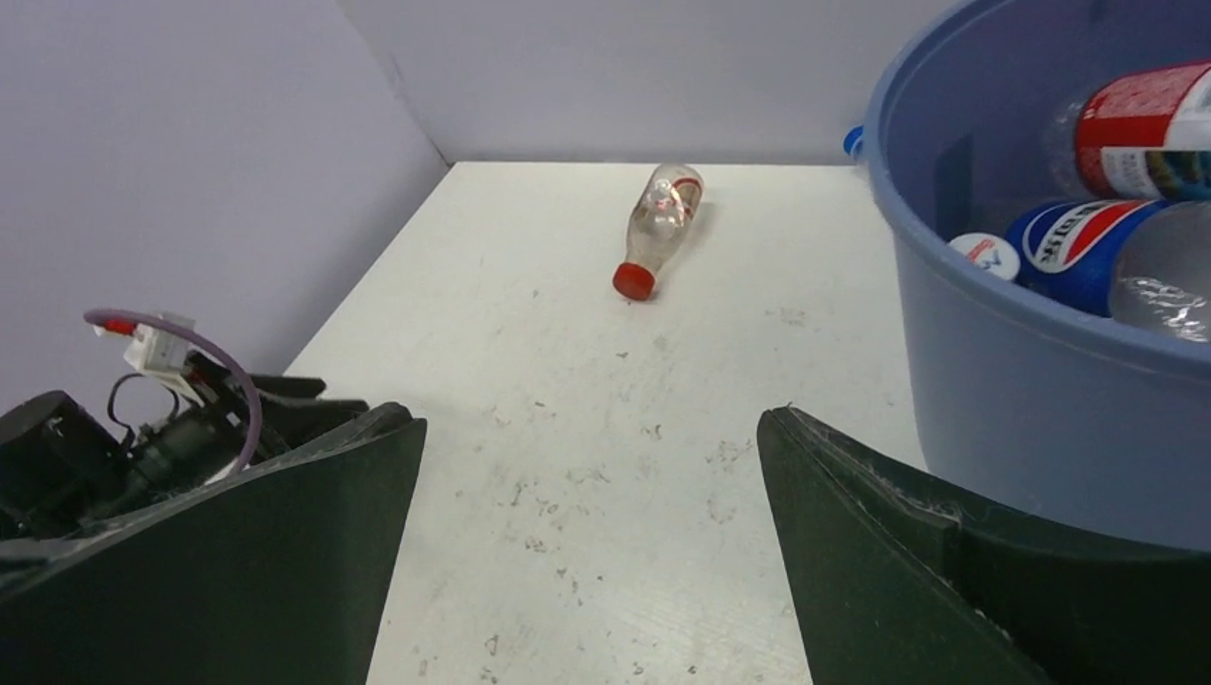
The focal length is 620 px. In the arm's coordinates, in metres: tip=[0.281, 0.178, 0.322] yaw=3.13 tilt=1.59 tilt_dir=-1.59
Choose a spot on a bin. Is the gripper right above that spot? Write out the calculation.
Bin: pixel (1061, 398)
Spot straight below the gripper: below the picture
Gap right in the picture ≈ 0.129 m
Gap up in the picture ≈ 0.033 m
Picture right, in the arm's axes = (cos(yaw), sin(yaw)) = (cos(3.13), sin(3.13)) = (-1.000, 0.012)
Picture up, in the arm's axes = (-sin(yaw), cos(yaw)) = (-0.012, -1.000)
Move = gap right × picture right + gap up × picture up = 0.129 × (-1.000, 0.012) + 0.033 × (-0.012, -1.000) = (-0.129, -0.031) m
Goal = tip + move = (0.281, 0.178) + (-0.129, -0.031) = (0.152, 0.147) m
Distance to move = √((-0.129)² + (-0.031)²) = 0.133 m
Lined up (within 0.02 m)? 0.133 ≥ 0.02, so no
